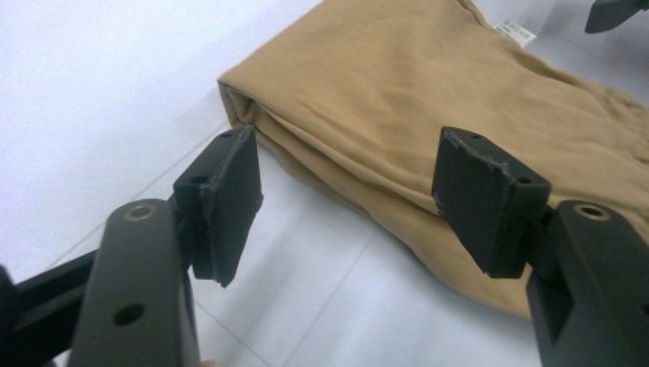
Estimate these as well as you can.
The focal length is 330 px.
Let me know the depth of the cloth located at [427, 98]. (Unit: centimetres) 16.5 cm
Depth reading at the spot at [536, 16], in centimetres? 26.8 cm
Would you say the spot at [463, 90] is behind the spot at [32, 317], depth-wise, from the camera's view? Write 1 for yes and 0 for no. 1
